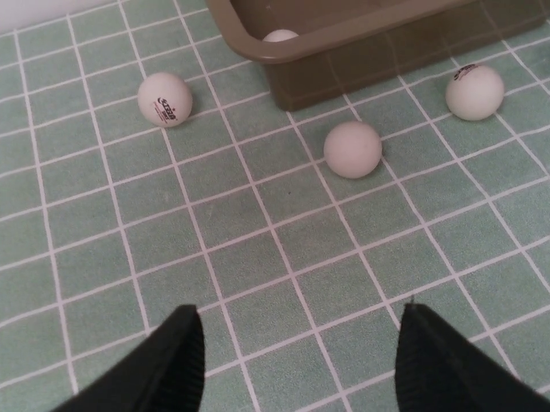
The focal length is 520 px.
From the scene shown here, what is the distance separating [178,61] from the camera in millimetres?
444

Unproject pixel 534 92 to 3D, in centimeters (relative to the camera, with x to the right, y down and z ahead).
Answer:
(20.0, -8.8, 39.8)

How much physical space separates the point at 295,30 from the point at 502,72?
17.4cm

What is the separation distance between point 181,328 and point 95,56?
0.41 meters

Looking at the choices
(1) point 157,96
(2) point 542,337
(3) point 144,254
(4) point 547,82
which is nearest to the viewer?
(2) point 542,337

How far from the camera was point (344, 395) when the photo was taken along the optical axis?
293 mm

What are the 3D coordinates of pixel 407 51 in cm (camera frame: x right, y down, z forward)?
(9.8, -11.4, 38.4)

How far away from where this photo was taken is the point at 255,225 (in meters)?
0.35

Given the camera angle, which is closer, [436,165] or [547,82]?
[436,165]

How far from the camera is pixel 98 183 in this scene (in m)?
0.38

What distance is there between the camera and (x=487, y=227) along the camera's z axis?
0.34 m

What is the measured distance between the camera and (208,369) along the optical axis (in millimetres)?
307

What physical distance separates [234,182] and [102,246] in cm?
10.1

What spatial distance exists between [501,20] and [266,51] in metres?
0.20

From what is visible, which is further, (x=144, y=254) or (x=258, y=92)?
(x=258, y=92)

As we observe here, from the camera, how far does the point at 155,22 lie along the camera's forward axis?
1.545 feet

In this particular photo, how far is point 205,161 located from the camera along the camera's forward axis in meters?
0.39

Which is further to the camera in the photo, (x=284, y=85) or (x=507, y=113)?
(x=507, y=113)

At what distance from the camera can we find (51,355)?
0.32m

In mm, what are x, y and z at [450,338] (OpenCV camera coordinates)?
(33, 25, 96)

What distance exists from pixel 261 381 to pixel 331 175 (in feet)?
0.50

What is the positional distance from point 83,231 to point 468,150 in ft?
0.92

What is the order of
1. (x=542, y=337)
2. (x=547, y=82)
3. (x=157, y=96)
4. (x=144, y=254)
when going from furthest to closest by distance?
(x=547, y=82), (x=157, y=96), (x=144, y=254), (x=542, y=337)
